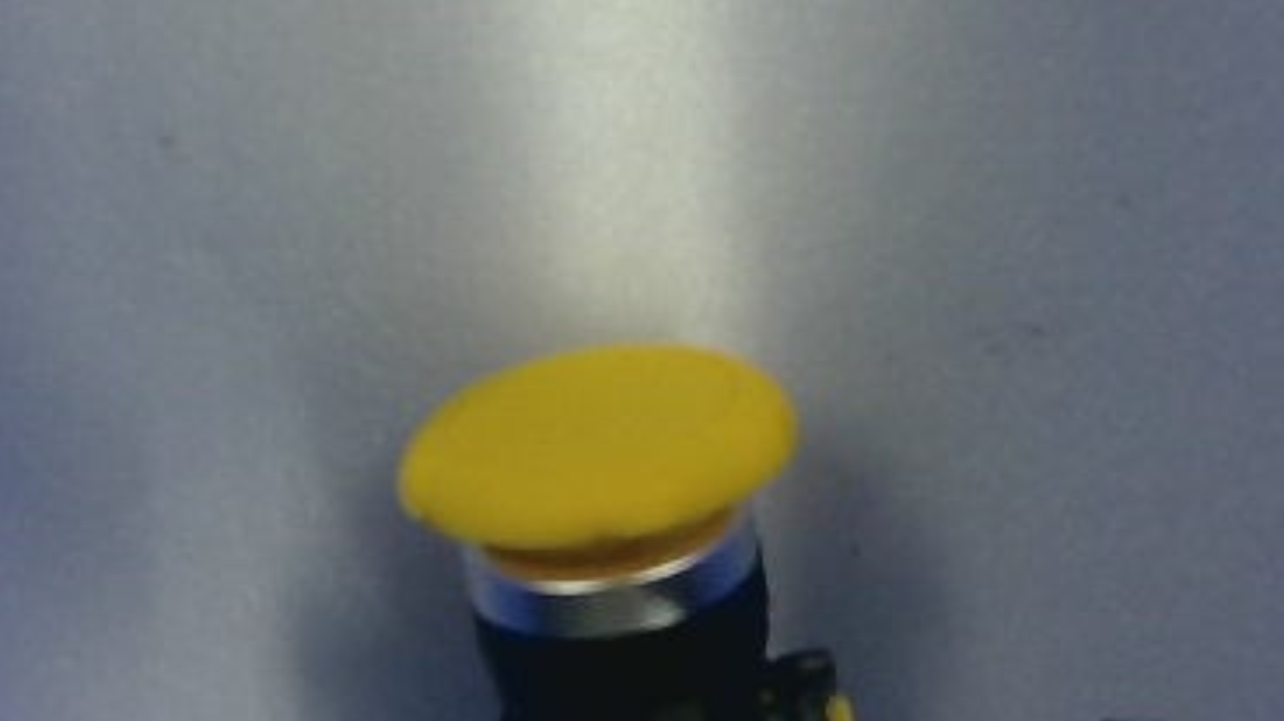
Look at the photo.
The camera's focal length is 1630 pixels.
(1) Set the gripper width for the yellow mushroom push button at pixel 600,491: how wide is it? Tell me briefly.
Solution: Around 1.4 inches across.
